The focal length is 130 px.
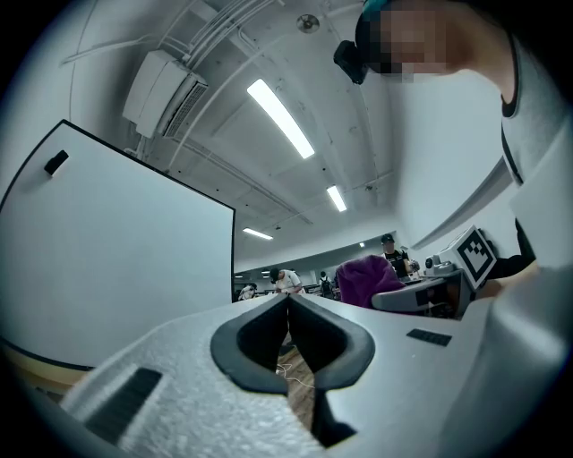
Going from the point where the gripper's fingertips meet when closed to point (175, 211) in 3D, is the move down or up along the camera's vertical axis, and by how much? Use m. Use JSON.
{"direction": "up", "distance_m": 0.125}

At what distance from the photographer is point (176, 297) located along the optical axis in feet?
1.479

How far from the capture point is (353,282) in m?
0.188

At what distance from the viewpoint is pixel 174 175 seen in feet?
8.296

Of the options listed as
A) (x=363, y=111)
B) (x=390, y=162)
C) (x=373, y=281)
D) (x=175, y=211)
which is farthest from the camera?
(x=390, y=162)

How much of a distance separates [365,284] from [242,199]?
3.952 m

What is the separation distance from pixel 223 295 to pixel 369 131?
9.022ft

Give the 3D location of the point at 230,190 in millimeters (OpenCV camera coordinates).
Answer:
(-1457, -939, 3331)

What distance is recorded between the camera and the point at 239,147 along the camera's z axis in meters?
2.173

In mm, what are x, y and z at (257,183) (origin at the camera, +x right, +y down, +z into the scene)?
(-663, -970, 2998)

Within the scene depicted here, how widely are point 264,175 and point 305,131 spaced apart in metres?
1.297

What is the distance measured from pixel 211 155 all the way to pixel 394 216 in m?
5.040

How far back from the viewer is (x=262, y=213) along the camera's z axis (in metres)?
4.515

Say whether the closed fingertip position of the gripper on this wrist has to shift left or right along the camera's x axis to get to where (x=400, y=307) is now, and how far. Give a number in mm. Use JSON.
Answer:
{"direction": "right", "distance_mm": 138}

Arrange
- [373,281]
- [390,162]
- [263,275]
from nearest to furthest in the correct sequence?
[373,281]
[390,162]
[263,275]

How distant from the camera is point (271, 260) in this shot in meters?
5.490

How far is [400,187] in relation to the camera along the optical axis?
8.135ft

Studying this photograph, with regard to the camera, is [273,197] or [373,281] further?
[273,197]

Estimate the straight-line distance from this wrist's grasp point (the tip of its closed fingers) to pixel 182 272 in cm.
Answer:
65.3

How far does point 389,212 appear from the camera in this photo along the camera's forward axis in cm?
366.6

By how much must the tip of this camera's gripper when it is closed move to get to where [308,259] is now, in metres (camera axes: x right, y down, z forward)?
(0.829, 1.235, 4.852)

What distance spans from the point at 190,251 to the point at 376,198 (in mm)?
4521

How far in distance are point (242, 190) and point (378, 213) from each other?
417.5cm

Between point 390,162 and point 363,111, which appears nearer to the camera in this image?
point 363,111

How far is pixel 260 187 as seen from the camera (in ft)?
10.043

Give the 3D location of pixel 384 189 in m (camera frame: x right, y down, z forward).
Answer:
(2.706, -1.011, 3.176)

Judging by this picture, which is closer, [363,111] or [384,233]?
[363,111]
